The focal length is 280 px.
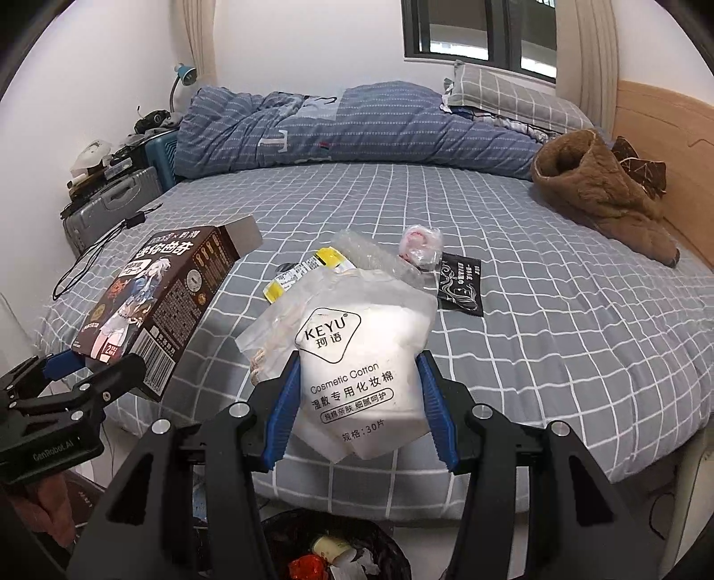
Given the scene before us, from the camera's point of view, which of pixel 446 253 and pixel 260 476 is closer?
pixel 260 476

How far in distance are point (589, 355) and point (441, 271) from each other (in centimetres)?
23.0

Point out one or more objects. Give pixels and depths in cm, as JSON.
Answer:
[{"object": "yellow wrapper", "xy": [308, 272], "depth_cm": 15.0}, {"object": "black sachet", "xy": [462, 286], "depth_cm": 34.0}, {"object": "pink wad", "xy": [422, 243], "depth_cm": 34.6}, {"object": "white cotton-pad bag", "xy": [357, 353], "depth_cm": 10.7}]

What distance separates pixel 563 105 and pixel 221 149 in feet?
4.630

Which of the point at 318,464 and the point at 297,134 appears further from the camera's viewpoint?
the point at 297,134

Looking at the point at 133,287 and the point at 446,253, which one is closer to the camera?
the point at 133,287

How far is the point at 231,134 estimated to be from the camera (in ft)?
2.825

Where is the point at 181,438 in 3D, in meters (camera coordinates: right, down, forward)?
(-0.054, 0.044, 0.060)

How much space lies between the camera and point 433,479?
17.7 cm

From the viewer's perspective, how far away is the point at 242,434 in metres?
0.065

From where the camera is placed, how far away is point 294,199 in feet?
2.077

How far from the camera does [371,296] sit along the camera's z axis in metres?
0.125

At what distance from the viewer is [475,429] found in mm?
67

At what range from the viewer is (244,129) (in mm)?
869

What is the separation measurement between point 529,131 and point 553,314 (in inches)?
33.23

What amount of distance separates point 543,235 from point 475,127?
0.539m

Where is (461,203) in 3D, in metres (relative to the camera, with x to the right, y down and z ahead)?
(0.230, -0.205, 0.596)

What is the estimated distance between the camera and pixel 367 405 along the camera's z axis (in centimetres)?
9.7
